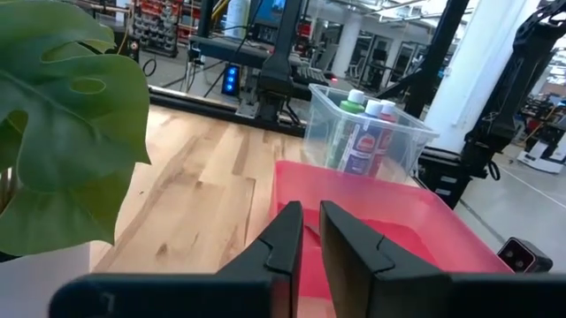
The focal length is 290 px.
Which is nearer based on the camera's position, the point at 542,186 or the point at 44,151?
the point at 44,151

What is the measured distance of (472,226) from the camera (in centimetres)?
239.0

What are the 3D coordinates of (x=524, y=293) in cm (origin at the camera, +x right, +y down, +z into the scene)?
(3.0, 1.6, 3.5)

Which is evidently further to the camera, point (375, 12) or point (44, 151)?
point (375, 12)

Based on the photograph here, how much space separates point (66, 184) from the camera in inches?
4.49

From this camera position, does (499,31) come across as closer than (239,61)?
No

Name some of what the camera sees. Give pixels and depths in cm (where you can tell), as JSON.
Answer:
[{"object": "clear plastic bin", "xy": [320, 124]}, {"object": "small paint bottles", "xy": [364, 132], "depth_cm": 44.0}]

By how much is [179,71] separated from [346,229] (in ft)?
17.190

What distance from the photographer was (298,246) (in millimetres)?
74

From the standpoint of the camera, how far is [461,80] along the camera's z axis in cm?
384.9

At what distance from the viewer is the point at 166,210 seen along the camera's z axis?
35.3 cm

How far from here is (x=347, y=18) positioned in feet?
14.021

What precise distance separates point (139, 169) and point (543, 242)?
3.170 metres

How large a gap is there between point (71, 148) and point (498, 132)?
2.957 feet

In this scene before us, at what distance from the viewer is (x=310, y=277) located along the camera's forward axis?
0.305 metres

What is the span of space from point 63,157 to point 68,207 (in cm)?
2.2

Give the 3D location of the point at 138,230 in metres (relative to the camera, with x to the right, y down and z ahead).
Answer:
(-0.160, 0.075, 0.310)

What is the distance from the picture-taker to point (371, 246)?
69 mm
